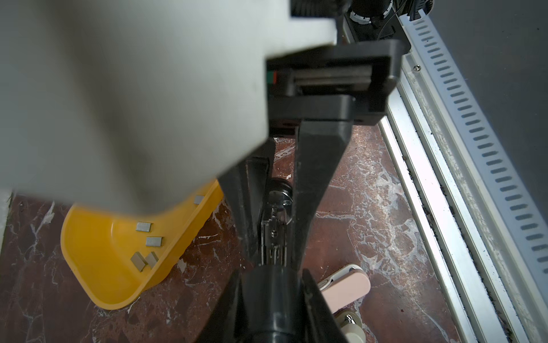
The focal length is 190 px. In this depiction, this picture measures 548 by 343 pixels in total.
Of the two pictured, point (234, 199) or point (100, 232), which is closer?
point (234, 199)

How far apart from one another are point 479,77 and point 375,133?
16.7 cm

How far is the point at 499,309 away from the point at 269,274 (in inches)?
12.43

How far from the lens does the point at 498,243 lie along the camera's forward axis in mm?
228

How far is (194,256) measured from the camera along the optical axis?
292mm

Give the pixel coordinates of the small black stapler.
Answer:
[278, 201]

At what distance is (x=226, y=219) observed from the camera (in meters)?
0.298

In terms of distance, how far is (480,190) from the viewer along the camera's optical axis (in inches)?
9.65

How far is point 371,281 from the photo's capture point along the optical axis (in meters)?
0.244

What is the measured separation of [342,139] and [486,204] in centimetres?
29.7

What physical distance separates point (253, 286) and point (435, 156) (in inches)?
12.07

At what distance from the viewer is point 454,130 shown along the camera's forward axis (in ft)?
0.880

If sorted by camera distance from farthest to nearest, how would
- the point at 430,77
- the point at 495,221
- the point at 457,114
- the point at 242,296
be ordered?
the point at 430,77
the point at 457,114
the point at 495,221
the point at 242,296

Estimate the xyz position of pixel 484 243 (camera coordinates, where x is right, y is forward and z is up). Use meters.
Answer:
(0.256, 0.232, -0.082)

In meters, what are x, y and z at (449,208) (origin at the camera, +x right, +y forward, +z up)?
(0.236, 0.257, -0.047)

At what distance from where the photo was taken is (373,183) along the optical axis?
0.893ft

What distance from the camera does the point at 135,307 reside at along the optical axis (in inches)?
11.41

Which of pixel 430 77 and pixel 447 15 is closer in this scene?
pixel 430 77
